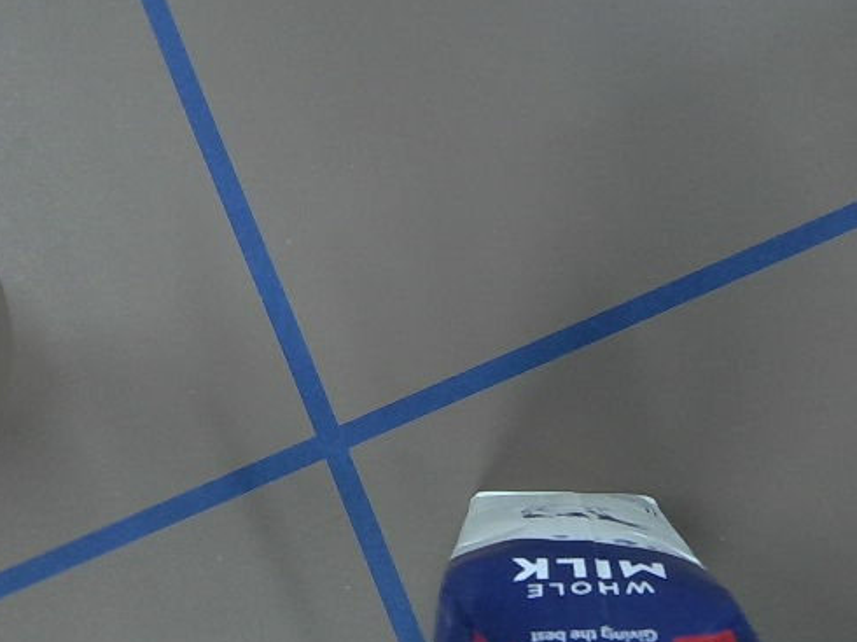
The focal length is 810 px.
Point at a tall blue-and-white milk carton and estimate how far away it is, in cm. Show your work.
Position in the image: (609, 620)
Endpoints: (439, 600), (733, 600)
Size in the image = 733 - 439 = 294 px
Real size ≈ 7.1 cm
Depth = focal length · real size / size in the image = 810 · 7.1 / 294 = 19.6 cm
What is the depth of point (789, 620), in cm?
32.0
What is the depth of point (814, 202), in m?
0.333
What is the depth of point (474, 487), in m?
0.329
